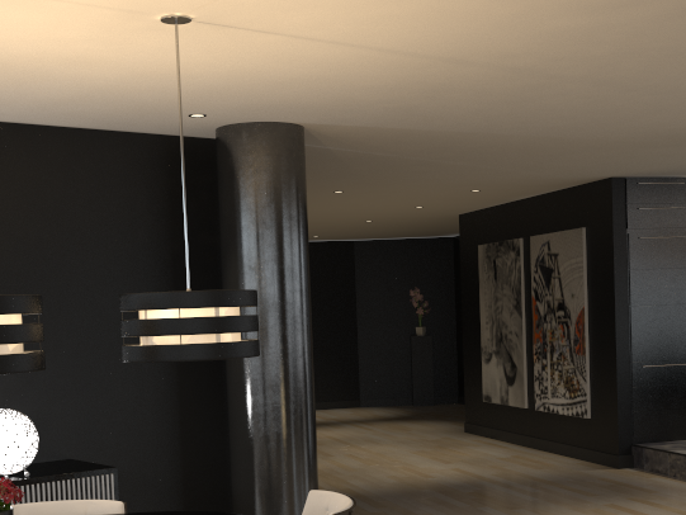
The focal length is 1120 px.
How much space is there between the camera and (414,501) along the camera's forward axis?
903 cm

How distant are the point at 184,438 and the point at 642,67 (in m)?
3.55

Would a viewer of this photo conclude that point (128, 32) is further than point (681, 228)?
No

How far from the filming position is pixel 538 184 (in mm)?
10972

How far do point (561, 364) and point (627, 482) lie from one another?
6.74ft

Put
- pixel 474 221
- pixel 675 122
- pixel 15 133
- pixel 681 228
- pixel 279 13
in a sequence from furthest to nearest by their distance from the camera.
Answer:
pixel 474 221 → pixel 681 228 → pixel 675 122 → pixel 15 133 → pixel 279 13

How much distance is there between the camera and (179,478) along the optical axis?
7055 mm

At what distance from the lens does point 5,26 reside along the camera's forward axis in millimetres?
4478

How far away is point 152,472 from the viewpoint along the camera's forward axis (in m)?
6.94

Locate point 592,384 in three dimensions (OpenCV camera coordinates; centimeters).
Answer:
(244, 125, 1086)

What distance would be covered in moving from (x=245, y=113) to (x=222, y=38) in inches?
69.2

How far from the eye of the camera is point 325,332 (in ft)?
59.6

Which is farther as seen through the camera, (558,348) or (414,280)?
(414,280)

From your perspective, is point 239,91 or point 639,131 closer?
point 239,91

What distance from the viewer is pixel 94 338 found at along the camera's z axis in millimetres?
6763

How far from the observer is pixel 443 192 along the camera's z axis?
37.2 feet

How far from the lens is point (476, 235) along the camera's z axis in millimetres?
13575

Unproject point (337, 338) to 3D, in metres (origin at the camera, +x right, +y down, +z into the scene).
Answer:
(-0.08, 1.32, 18.22)

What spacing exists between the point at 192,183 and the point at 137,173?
0.39m

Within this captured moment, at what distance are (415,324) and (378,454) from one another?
250 inches

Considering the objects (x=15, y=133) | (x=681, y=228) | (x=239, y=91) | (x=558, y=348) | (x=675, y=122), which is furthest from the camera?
(x=558, y=348)

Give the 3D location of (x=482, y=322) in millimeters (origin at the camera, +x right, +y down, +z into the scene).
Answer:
(1666, 782, 13343)

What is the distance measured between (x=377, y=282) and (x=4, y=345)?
579 inches
